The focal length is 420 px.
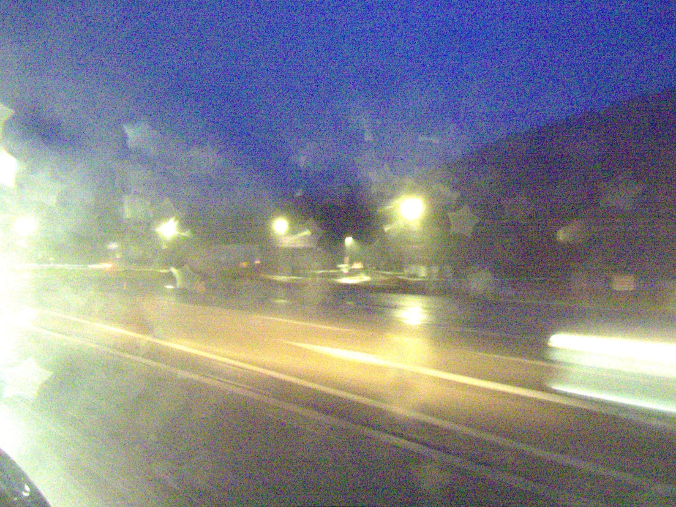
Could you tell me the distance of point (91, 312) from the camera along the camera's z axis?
11.9 m

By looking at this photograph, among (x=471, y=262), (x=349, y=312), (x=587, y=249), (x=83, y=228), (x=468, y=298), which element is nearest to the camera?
(x=349, y=312)

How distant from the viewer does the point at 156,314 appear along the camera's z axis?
1122cm

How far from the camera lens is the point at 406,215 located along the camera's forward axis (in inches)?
2409

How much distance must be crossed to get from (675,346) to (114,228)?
48485mm

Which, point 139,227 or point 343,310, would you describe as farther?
point 139,227

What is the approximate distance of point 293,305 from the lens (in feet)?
40.9

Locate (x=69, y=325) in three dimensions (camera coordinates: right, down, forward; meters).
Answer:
(-6.10, 1.59, 9.52)

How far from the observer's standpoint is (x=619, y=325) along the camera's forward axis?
786cm

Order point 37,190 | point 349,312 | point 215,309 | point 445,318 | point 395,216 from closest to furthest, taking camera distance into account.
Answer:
point 37,190
point 445,318
point 349,312
point 215,309
point 395,216

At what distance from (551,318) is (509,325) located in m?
1.28

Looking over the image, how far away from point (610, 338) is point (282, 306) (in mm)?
8106

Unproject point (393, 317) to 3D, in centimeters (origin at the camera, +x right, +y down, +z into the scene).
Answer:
(124, 140, 945)

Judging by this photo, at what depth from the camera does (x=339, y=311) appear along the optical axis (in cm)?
1068

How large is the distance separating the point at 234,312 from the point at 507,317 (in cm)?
678

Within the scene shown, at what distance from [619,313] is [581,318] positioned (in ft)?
4.87

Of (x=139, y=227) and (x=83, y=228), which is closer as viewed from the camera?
(x=83, y=228)

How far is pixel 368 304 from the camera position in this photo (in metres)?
12.3

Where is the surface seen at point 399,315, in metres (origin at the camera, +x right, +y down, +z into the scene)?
(1.45, 1.41, 9.88)

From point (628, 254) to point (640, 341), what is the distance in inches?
3082

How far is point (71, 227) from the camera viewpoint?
42.8m

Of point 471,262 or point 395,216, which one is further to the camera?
point 395,216

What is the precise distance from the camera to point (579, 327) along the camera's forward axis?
7.91 meters
